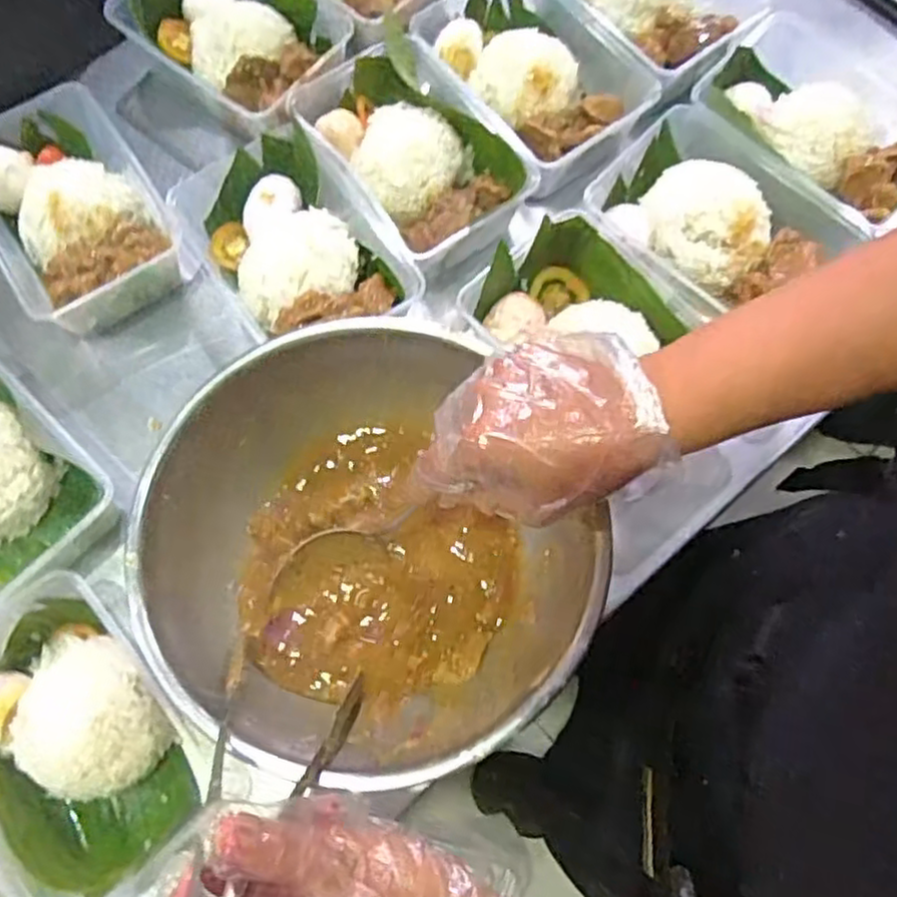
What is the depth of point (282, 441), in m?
0.383
